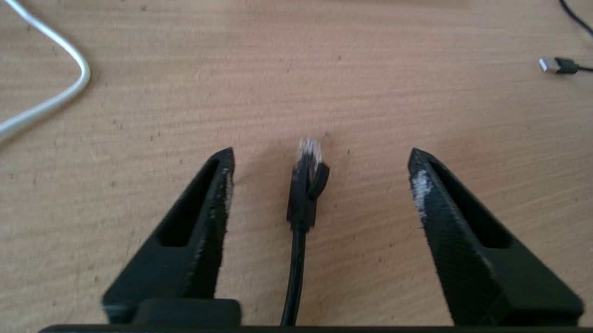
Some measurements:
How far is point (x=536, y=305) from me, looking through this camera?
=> approx. 6.0 cm
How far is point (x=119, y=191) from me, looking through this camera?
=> approx. 12.9 cm
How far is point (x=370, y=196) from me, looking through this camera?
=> approx. 16.9 cm
